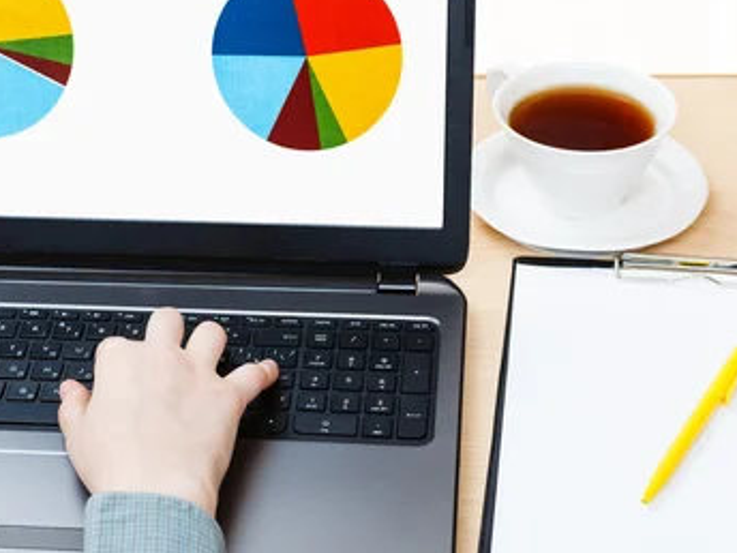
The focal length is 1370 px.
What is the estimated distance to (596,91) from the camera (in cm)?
97

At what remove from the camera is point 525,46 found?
193 centimetres

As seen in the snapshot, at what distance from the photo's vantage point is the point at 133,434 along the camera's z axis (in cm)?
75

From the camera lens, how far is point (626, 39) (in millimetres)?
1957

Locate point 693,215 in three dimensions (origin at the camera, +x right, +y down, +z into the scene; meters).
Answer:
(0.22, -0.04, 0.95)

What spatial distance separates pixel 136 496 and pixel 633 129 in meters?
0.44

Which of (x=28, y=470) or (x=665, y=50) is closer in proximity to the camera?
(x=28, y=470)

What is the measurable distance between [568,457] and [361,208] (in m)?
0.21

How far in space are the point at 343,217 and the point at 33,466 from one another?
0.82ft

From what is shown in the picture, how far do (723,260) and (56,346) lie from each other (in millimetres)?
432

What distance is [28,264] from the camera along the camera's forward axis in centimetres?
91

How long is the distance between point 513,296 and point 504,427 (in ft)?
0.39

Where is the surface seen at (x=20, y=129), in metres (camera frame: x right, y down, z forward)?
(-0.23, -0.10, 0.88)

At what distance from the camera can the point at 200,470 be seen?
733 mm

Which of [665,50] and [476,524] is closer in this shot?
[476,524]

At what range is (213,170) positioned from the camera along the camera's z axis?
0.88 m

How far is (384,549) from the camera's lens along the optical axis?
0.72 m

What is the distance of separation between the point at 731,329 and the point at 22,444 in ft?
1.44

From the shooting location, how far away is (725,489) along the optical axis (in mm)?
759

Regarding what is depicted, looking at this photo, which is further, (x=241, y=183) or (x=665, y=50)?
(x=665, y=50)

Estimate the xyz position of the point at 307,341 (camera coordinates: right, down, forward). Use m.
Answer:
(-0.04, 0.04, 0.84)
